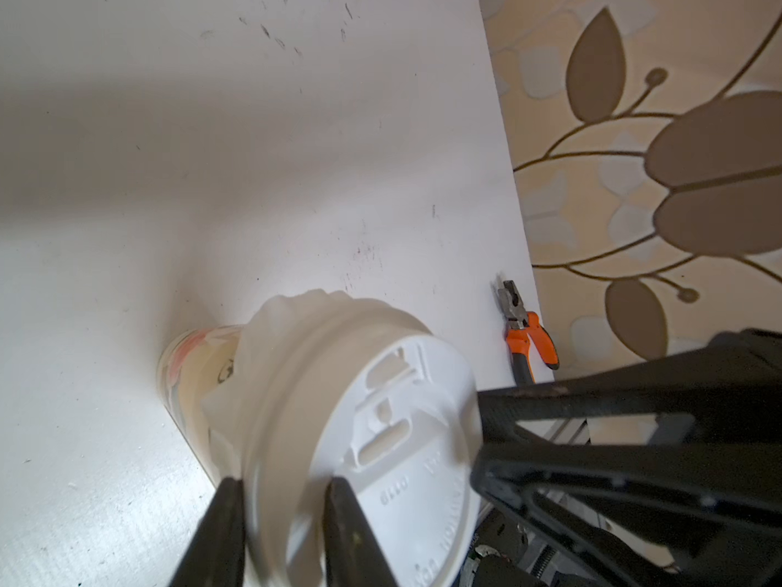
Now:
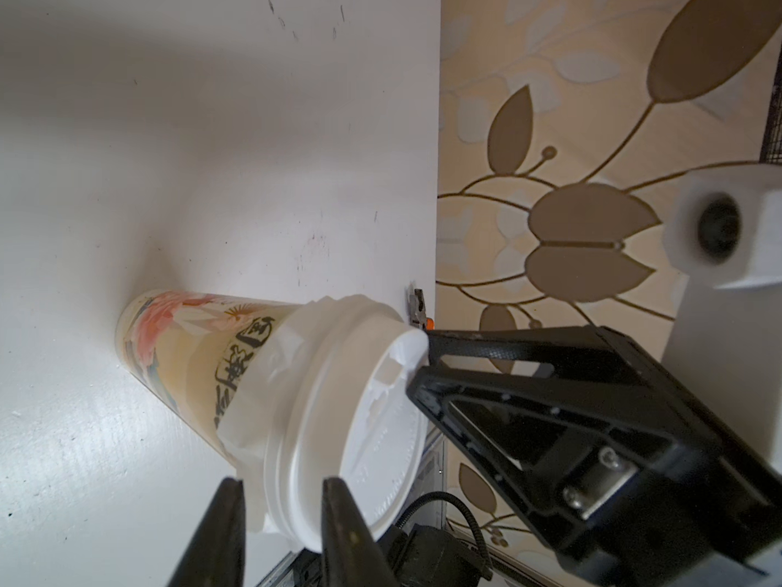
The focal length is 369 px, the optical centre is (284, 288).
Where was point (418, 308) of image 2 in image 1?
[512, 303]
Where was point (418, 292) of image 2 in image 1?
[509, 285]
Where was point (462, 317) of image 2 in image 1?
[577, 304]
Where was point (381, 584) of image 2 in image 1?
on the gripper
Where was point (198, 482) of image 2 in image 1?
hidden
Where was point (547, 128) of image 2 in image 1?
[646, 48]
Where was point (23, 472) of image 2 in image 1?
[86, 541]
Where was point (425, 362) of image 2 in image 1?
moved
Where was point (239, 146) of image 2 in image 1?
[255, 178]
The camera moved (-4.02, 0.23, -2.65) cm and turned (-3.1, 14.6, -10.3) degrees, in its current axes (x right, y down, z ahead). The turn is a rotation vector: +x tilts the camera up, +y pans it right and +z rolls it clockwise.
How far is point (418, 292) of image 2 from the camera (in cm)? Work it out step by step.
Same point in image 1: (509, 285)
Lens distortion: small
Without the rotation = (509, 285) rotated by (3.1, -14.6, 10.3) degrees = (395, 294)
Parallax in x = 395 − 418 = -23 px
Pixels from centre = 395 − 284 = 111 px
Depth = (focal length × move right − pixels from centre × move ahead) / parallax = (369 × (-4.02) − 111 × (-2.65)) / (-23) = (-1483.38 − (-294.15)) / (-23) = -1189.23 / (-23) = 51.7 cm
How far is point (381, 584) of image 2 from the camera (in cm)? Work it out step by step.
Same point in image 1: it moves with the camera, so can't triangulate
Depth ≈ 6.2 cm
